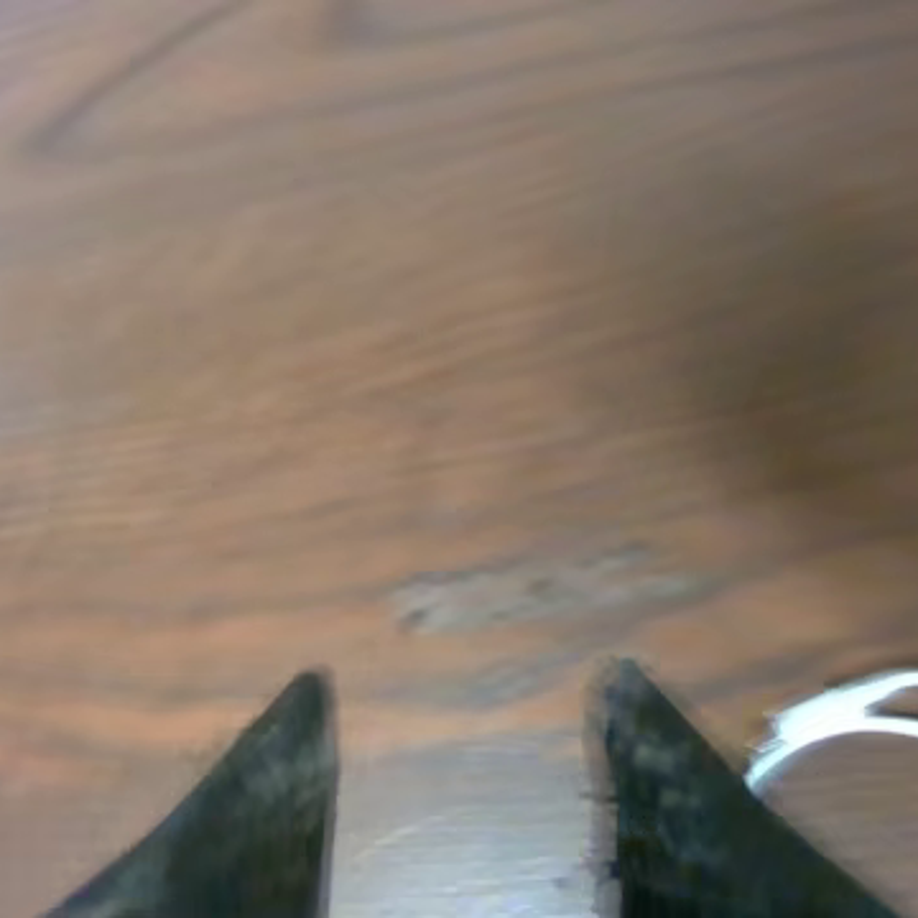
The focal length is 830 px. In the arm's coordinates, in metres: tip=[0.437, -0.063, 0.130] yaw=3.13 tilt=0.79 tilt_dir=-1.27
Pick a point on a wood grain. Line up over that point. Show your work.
Wood grain: at (228, 309)
Where the gripper would land: (603, 740)
Gap right in the image ≈ -0.121 m
Gap up in the image ≈ 0.140 m
Image right, in the arm's axes = (cos(yaw), sin(yaw)) = (cos(3.13), sin(3.13)) = (-1.000, 0.012)
Image up, in the arm's axes = (-sin(yaw), cos(yaw)) = (-0.012, -1.000)
Move = gap right × image right + gap up × image up = -0.121 × (-1.000, 0.012) + 0.140 × (-0.012, -1.000) = (0.119, -0.141) m
Target = tip + move = (0.437, -0.063) + (0.119, -0.141) = (0.556, -0.204) m
Distance to move = √(0.119² + (-0.141)²) = 0.185 m
Already lined up (within 0.02 m)? 0.185 ≥ 0.02, so no
